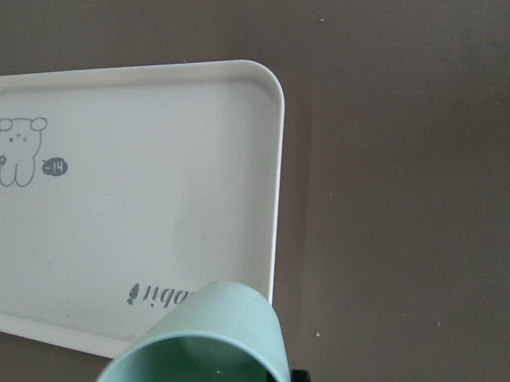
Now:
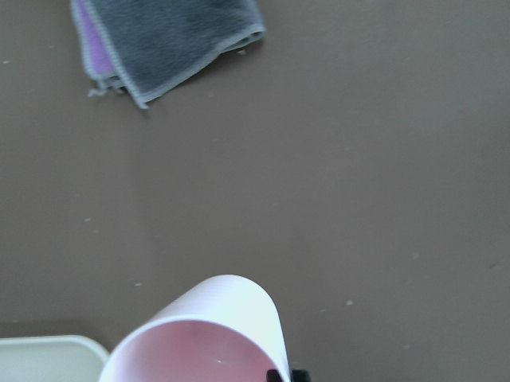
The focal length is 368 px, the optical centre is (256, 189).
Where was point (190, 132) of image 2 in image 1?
out of view
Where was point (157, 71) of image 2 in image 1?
out of view
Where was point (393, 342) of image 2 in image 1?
out of view
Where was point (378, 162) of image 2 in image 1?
out of view
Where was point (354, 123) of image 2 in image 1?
out of view
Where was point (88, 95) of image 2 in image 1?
out of view
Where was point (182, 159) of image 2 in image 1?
out of view
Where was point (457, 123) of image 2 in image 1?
out of view
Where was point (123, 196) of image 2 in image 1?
out of view
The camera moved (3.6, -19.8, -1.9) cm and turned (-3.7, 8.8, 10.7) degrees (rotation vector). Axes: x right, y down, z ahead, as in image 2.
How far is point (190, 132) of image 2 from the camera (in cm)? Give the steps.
Same point in image 1: out of view, so can't triangulate
Depth by eye: about 26.8 cm
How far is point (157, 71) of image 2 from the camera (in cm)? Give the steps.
Same point in image 1: out of view, so can't triangulate
Depth by eye: about 26.6 cm
